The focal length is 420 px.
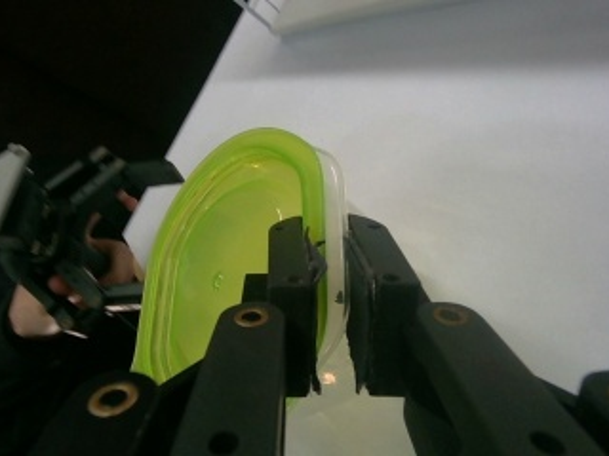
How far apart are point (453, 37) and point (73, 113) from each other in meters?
1.150

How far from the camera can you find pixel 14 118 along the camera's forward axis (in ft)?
3.348

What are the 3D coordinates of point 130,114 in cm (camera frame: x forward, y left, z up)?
(116.8, 50.1, 32.6)

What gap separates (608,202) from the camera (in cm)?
13.6

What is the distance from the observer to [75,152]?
1.125 meters

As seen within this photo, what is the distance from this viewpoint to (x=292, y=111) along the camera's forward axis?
31.2cm

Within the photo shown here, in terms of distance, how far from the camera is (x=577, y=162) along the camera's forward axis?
0.147 metres

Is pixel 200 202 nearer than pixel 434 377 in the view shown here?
No

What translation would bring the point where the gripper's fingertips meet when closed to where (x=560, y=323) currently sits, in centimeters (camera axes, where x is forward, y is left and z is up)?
(2.1, -7.7, -2.4)

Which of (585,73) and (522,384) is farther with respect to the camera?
(585,73)

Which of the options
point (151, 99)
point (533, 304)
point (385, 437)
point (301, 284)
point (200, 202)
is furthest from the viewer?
point (151, 99)

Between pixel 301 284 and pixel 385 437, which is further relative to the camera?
pixel 385 437

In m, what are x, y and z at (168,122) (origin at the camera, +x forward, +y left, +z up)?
(1.211, 0.404, 0.314)

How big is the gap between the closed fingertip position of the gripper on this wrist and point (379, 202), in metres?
0.107

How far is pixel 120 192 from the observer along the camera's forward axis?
30.1 centimetres

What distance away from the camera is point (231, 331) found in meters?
0.067

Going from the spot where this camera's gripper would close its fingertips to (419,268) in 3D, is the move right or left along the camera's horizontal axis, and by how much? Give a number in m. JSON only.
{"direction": "right", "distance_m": 0.045}

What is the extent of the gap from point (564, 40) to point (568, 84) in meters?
0.022

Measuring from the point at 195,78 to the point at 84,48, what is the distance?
0.295 meters

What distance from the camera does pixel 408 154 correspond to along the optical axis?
0.209m

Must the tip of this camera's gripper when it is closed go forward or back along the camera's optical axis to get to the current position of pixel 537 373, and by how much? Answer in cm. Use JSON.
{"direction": "forward", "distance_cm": 2.1}

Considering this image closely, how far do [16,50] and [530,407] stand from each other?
4.178 feet

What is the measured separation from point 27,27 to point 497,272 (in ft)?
4.022

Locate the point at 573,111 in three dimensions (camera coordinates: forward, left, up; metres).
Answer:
(0.155, -0.099, 0.043)

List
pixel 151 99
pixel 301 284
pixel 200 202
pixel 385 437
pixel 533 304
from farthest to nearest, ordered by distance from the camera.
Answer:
pixel 151 99
pixel 200 202
pixel 385 437
pixel 533 304
pixel 301 284

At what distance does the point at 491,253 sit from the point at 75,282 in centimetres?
24.8

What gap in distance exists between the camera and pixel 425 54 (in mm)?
226
